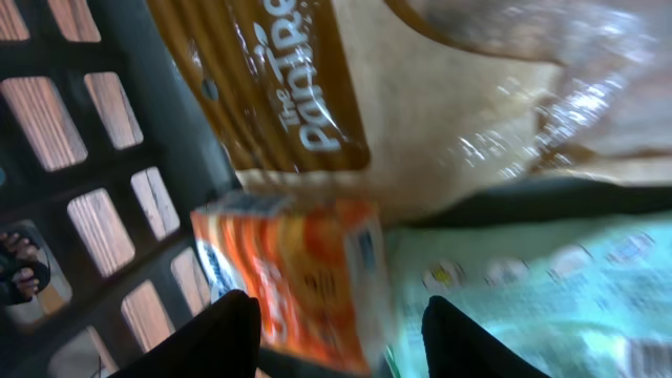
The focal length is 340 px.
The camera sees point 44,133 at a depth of 10 cm.
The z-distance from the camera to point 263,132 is 12 cm.
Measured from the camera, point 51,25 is 10 cm away.
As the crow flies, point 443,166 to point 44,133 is 12 cm.
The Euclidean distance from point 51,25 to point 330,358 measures 13 cm.
